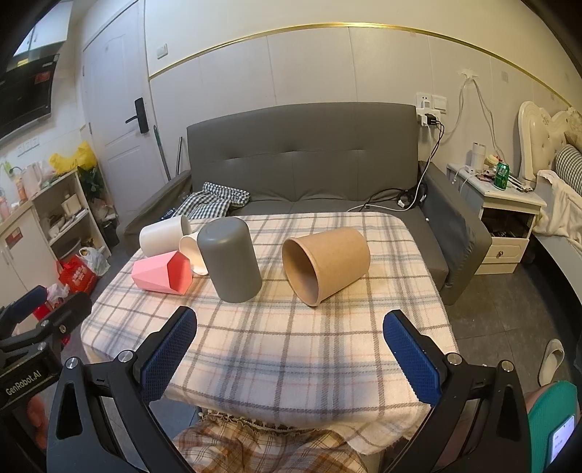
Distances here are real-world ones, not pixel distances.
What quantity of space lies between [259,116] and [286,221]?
0.705 metres

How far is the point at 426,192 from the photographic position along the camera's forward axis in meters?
0.797

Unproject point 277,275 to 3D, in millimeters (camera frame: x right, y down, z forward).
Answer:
(-20, 47, 337)

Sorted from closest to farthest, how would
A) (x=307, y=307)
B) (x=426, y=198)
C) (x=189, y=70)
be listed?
(x=307, y=307) → (x=426, y=198) → (x=189, y=70)

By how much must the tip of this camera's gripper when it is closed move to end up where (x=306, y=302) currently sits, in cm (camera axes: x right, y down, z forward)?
(1.9, 3.9, 15.2)

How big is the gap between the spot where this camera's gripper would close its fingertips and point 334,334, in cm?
13.7

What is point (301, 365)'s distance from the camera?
8.32 inches

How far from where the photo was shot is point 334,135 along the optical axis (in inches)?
34.58

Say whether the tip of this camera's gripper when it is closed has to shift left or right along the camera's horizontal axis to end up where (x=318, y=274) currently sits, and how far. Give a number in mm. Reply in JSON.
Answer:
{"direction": "right", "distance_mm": 28}

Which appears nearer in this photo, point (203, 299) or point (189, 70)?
point (203, 299)

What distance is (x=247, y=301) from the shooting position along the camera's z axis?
0.298 meters

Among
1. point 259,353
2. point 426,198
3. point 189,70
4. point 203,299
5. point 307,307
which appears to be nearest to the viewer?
point 259,353

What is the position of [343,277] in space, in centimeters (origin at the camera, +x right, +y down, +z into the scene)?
(6.3, 4.0, 25.7)

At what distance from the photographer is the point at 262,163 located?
3.296ft

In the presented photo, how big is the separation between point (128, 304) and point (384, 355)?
15.43 inches

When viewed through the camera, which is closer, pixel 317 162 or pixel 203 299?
pixel 203 299

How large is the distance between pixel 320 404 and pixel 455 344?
16.9 cm

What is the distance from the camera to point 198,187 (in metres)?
1.136

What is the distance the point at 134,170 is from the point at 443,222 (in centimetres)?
190.7

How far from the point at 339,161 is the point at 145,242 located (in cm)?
82.3

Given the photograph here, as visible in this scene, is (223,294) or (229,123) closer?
(223,294)

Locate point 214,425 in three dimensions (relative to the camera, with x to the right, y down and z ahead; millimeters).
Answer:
(-146, 346, 306)

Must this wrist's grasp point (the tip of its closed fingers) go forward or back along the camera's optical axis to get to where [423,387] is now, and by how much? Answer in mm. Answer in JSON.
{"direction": "back", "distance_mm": 69}

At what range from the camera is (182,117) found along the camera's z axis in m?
1.052

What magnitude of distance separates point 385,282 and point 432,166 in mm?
862

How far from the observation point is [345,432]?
20.0cm

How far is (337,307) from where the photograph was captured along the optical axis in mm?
272
